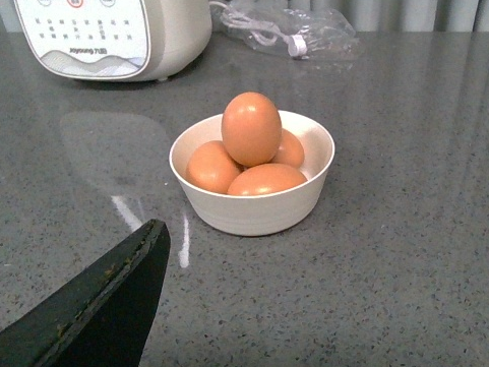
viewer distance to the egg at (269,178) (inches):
10.5
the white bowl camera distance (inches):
10.1
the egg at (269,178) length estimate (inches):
1.9
